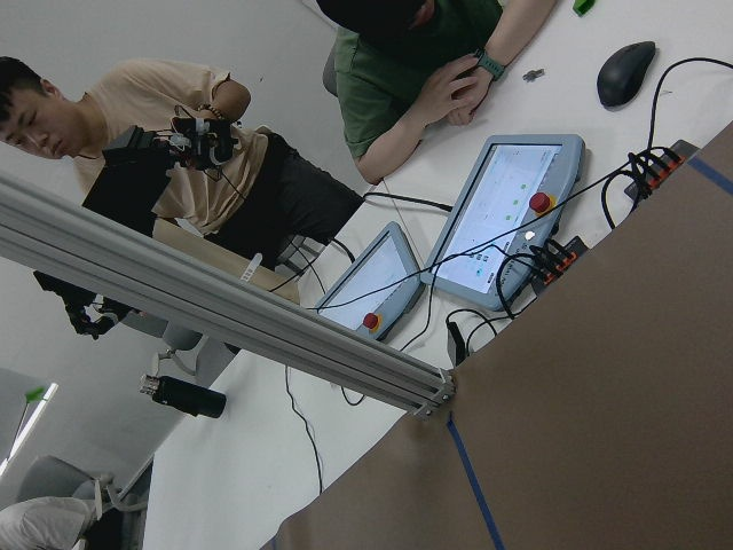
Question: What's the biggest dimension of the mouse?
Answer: 10.0 cm

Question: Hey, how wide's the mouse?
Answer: 6.0 cm

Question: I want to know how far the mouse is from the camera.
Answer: 78.3 cm

